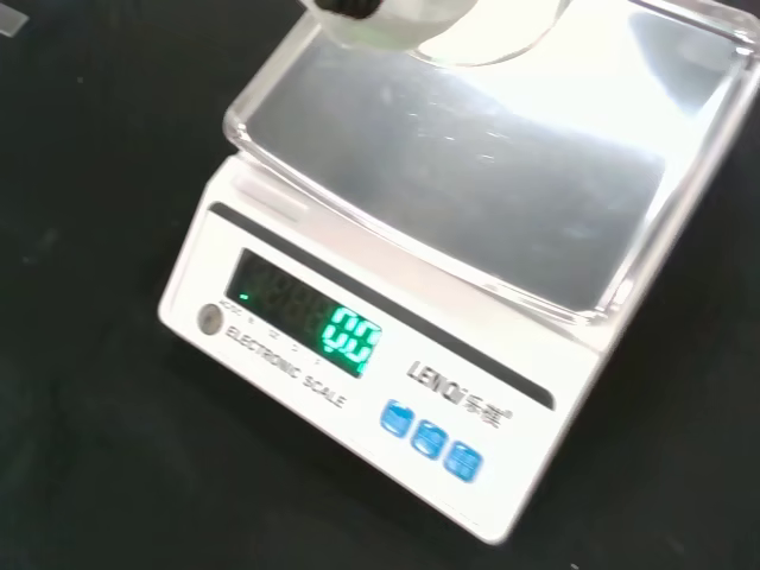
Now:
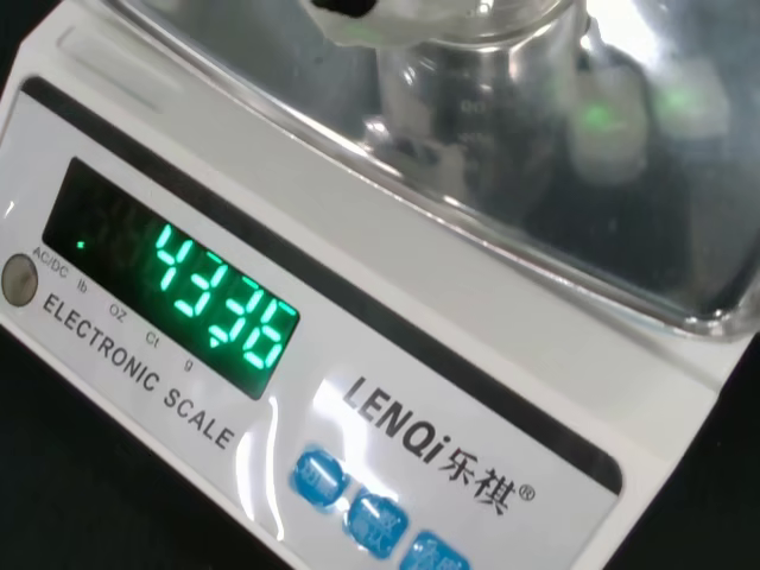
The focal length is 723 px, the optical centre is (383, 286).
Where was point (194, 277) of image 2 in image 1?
[314, 312]
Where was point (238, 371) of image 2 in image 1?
[346, 363]
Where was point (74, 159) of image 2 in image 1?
[244, 249]
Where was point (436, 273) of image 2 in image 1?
[454, 302]
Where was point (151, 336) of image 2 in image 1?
[294, 347]
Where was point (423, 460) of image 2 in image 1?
[453, 402]
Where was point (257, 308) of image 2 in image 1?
[354, 327]
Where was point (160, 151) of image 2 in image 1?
[296, 242]
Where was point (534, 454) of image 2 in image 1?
[511, 393]
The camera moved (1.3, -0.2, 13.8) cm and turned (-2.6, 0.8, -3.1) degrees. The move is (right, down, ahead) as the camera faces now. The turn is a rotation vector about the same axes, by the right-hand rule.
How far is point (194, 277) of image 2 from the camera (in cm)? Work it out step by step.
In image 1: (314, 312)
Lens distortion: small
With the camera's turn undone = (314, 312) rotated by (2.6, -0.8, 3.1) degrees = (303, 275)
Disparity in x = 303 - 194 = 109 px
Pixels from centre = 303 - 383 = -80 px
Depth = (focal length * move right - pixels from centre * move ahead) / disparity = (723 * 1.3 - (-80) * 13.8) / 109 = (939.9 - (-1104)) / 109 = 2043.9 / 109 = 18.8 cm
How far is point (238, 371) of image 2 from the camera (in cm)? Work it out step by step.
In image 1: (346, 363)
Lens distortion: small
With the camera's turn undone = (346, 363) rotated by (2.6, -0.8, 3.1) degrees = (333, 328)
Disparity in x = 333 - 238 = 95 px
Pixels from centre = 333 - 383 = -50 px
Depth = (focal length * move right - pixels from centre * move ahead) / disparity = (723 * 1.3 - (-50) * 13.8) / 95 = (939.9 - (-690)) / 95 = 1629.9 / 95 = 17.2 cm
